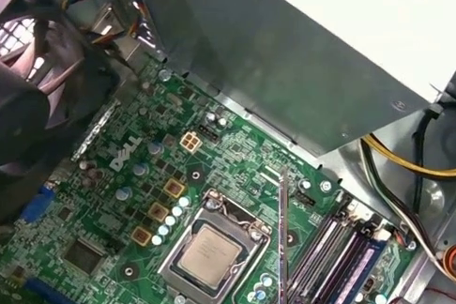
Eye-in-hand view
If a fog effect that thickens with distance were added to this image, which of the black fan or the CPU socket would look more washed out?
a. the CPU socket b. the black fan
a
To stretch a string straight from the camera to one object, which needs the shorter string, the CPU socket or the black fan?
a. the CPU socket b. the black fan
b
From which side should air be blown at the black fan to move it toward the photo's middle, right or left?
a. right b. left
b
